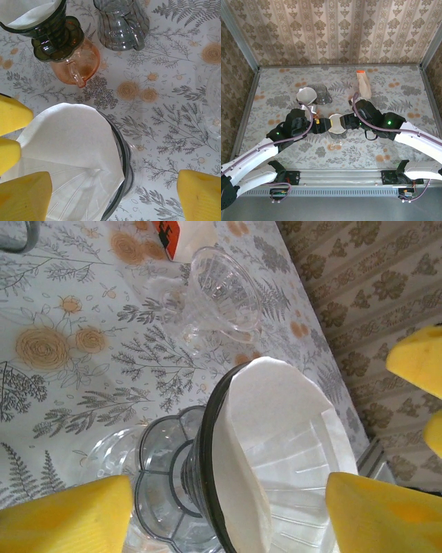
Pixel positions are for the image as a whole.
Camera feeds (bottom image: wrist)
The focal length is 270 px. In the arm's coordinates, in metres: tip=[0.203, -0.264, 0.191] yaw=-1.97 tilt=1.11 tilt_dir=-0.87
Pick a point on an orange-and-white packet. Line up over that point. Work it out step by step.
Orange-and-white packet: at (183, 234)
Spot straight below the gripper: (224, 486)
Gap right in the picture ≈ 0.038 m, after correcting for the viewing angle (in raw pixels, the point is left of the landing spot)
Gap up in the picture ≈ 0.318 m
Picture right, in the arm's axes = (cos(yaw), sin(yaw)) = (cos(-1.97), sin(-1.97)) = (-0.389, -0.921)
Picture up, in the arm's axes = (-sin(yaw), cos(yaw)) = (0.921, -0.389)
Move = gap right × picture right + gap up × picture up = 0.038 × (-0.389, -0.921) + 0.318 × (0.921, -0.389) = (0.278, -0.159) m
New position = tip + move = (0.203, -0.264) + (0.278, -0.159) = (0.481, -0.423) m
Length of the move = √(0.278² + (-0.159)²) = 0.320 m
Lined up already (within 0.02 m)? 0.320 ≥ 0.02, so no
